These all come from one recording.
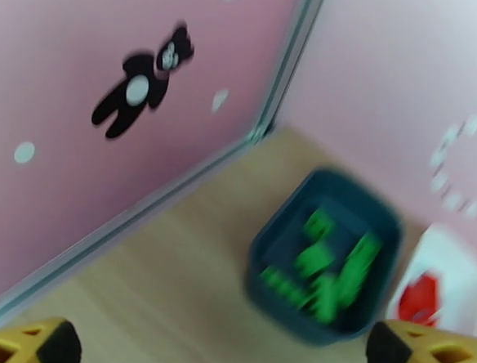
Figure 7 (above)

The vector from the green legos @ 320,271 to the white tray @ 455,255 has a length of 0.257 m.
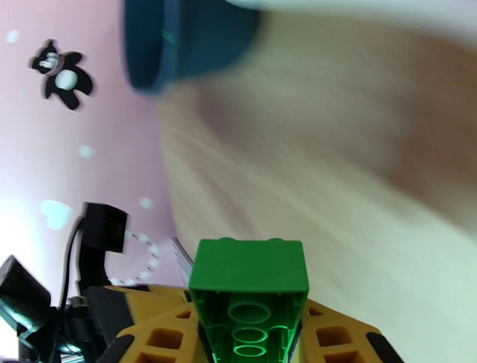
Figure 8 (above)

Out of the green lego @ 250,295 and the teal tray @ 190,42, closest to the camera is the green lego.
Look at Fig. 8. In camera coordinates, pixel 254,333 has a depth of 0.075 m.
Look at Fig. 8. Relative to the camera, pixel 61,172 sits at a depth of 0.361 m.
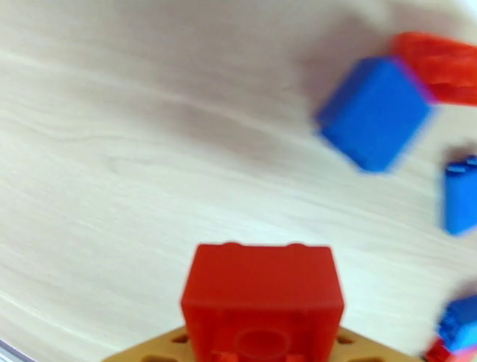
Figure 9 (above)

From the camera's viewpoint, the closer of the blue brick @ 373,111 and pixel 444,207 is the blue brick @ 373,111.
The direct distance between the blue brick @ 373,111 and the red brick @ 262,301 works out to 0.088 m.
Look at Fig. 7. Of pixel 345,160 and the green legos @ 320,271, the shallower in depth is the green legos @ 320,271.
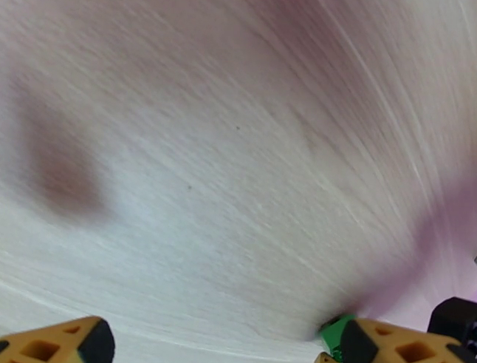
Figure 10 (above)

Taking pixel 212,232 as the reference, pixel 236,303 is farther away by 0.034 m.
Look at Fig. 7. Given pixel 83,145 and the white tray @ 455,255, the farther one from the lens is the white tray @ 455,255.
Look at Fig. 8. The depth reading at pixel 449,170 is 0.075 m.
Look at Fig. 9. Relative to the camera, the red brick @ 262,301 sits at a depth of 0.054 m.
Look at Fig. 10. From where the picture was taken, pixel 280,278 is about 0.169 m away.
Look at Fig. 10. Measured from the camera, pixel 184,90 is 0.099 m away.
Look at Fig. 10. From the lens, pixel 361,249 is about 0.185 m away.
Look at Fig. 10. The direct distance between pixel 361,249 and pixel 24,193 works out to 0.187 m.
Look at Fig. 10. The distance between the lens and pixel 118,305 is 0.138 m.
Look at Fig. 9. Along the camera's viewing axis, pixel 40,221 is 0.162 m out.
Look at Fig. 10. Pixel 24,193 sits 0.094 m from the camera.
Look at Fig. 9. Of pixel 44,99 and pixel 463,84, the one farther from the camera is pixel 44,99.
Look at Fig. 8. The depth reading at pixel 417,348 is 0.100 m.
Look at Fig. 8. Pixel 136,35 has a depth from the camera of 0.201 m.
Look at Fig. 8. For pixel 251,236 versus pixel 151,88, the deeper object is pixel 251,236.
